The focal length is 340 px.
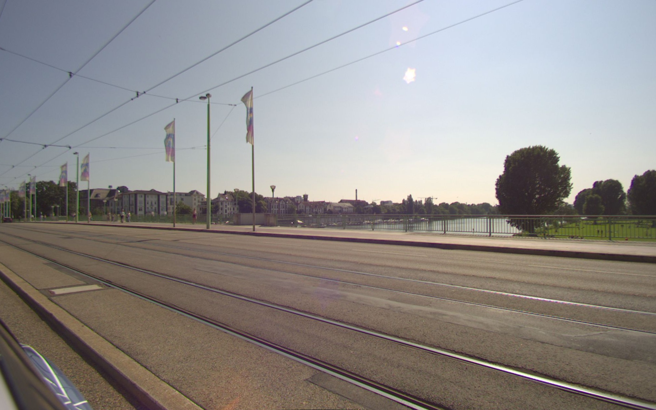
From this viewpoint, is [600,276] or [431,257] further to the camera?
[431,257]

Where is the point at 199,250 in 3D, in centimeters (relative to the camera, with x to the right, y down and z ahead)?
(-460, 168, 1265)

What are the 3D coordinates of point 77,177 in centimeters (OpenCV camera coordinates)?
(-3834, -393, 5326)

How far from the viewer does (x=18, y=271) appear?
27.1ft

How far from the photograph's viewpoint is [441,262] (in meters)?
9.82

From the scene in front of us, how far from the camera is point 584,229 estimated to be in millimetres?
15437

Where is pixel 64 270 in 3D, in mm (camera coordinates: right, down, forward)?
(-6301, 1582, 8317)

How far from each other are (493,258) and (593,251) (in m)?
3.42

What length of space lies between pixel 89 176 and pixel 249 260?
51.1 m

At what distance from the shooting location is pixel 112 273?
7.67 meters

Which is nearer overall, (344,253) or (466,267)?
(466,267)

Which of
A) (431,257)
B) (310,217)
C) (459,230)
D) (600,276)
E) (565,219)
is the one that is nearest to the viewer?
(600,276)

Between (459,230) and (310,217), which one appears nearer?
(459,230)

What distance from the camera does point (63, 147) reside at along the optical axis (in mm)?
20498

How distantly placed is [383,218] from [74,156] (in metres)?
53.6

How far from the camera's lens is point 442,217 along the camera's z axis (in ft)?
64.6

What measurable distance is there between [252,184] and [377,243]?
1093 cm

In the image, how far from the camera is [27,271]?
8.16 m

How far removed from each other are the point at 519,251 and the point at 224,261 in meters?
10.4

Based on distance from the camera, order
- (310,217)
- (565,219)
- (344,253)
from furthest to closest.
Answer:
(310,217), (565,219), (344,253)

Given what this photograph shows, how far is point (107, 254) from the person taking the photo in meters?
11.6

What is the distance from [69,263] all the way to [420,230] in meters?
17.0

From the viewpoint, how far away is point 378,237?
1796 cm
